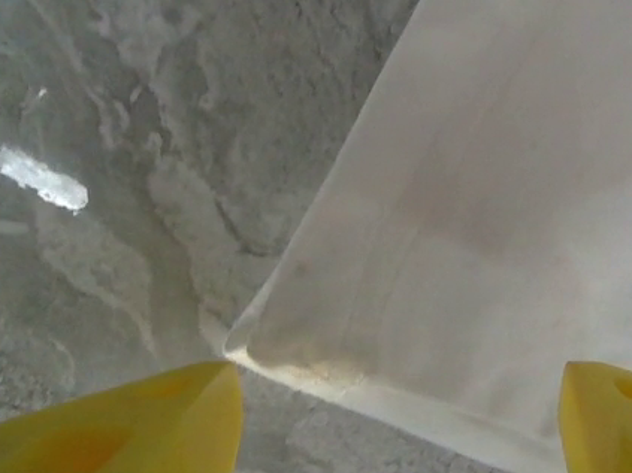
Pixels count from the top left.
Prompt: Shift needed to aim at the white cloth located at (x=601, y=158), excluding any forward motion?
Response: right 0.037 meters, up 0.027 meters

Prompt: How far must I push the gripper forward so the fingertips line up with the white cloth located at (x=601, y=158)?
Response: 0.031 meters

